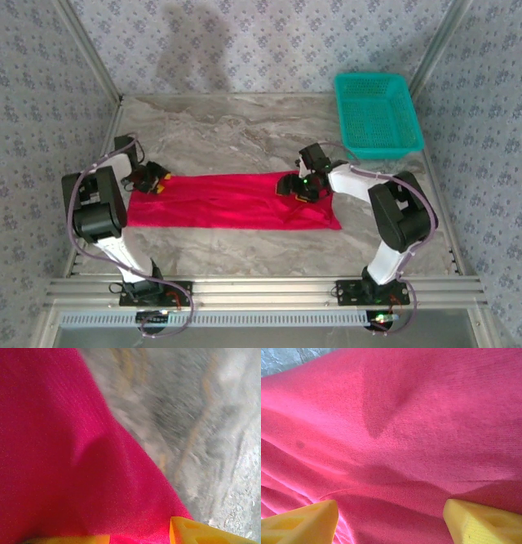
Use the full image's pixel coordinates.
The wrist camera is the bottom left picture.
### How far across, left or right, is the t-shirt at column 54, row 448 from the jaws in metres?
left: 0.029 m

